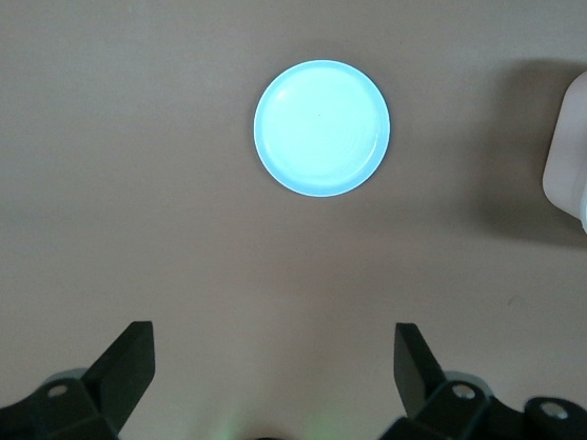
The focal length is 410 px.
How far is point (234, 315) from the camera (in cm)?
64.4
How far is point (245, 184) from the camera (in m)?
0.598
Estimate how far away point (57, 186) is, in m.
0.607
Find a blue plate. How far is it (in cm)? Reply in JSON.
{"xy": [320, 119], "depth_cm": 56.8}
